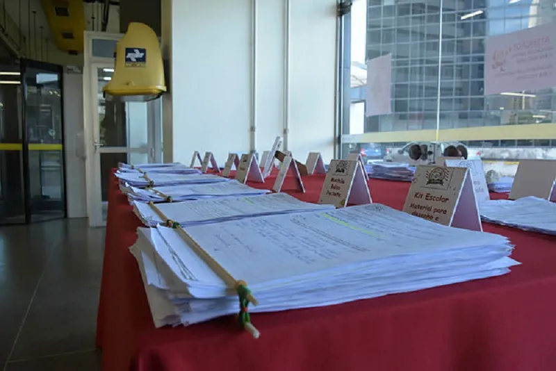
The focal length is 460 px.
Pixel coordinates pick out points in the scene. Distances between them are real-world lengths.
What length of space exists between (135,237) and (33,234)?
518 cm

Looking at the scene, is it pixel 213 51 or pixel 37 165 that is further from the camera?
pixel 37 165

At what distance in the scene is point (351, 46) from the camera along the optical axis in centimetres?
445

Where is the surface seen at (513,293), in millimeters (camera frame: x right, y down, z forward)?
(257, 118, 500)

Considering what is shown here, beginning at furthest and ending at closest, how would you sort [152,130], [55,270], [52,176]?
[52,176] > [152,130] > [55,270]

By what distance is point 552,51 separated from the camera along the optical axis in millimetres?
2506

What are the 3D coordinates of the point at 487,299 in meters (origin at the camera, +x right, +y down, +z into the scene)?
(0.22, 0.12, 0.49)

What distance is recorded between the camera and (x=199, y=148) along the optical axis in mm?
3875

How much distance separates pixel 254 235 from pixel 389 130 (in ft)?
11.7

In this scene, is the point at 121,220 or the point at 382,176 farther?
the point at 382,176

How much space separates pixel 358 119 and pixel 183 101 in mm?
1675

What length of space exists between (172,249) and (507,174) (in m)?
2.40

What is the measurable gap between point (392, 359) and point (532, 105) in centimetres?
272

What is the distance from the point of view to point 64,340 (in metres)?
2.29

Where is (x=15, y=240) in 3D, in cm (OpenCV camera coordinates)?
(-279, 59, 488)

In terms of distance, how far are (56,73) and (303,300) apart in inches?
271

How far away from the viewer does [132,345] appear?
1.26ft

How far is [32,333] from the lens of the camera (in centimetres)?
238

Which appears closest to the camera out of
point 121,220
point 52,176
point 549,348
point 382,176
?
point 549,348

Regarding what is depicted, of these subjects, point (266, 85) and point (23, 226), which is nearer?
point (266, 85)

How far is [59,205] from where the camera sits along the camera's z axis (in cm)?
669

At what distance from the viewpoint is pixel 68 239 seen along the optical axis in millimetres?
4910

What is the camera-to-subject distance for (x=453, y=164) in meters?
1.11
